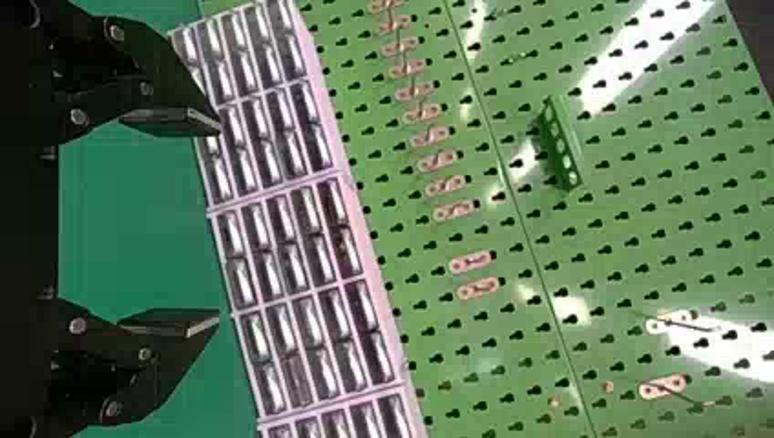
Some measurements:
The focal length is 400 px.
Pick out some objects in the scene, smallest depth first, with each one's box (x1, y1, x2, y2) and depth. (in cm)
1. green pegboard panel: [60, 0, 256, 438]; 45.4 cm
2. green terminal block: [539, 97, 584, 190]; 69.7 cm
3. green pegboard panel: [299, 0, 774, 438]; 71.1 cm

